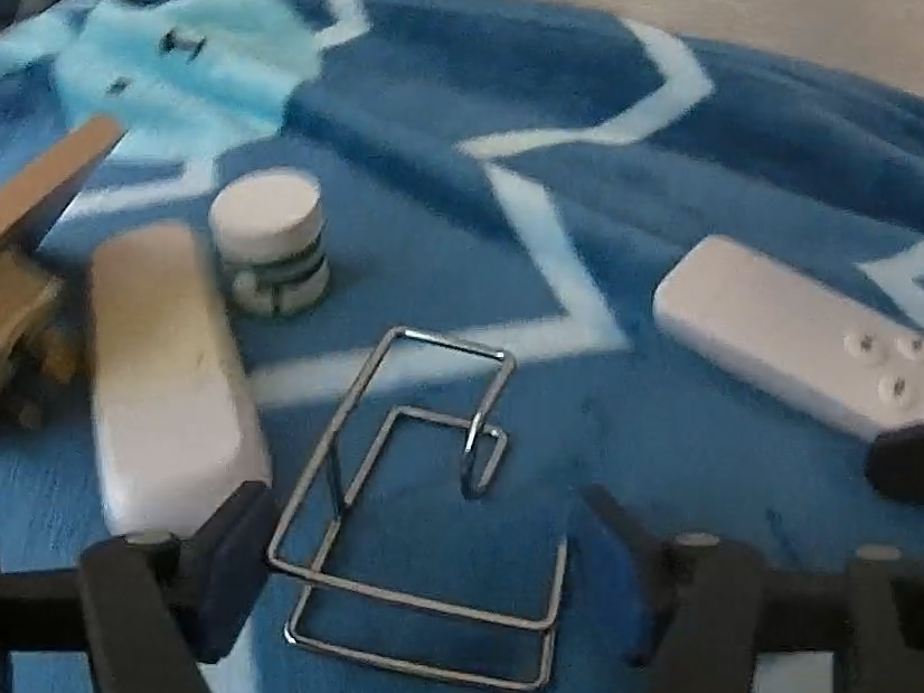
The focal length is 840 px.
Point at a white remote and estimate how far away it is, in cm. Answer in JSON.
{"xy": [178, 436], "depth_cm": 18.7}
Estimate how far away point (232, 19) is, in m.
0.373
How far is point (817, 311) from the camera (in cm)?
19.2
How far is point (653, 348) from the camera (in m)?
0.217
